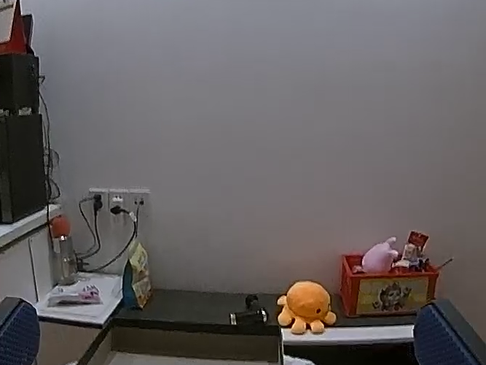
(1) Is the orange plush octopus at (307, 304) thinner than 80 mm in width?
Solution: nope
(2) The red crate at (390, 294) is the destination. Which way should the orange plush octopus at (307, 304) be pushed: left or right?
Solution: right
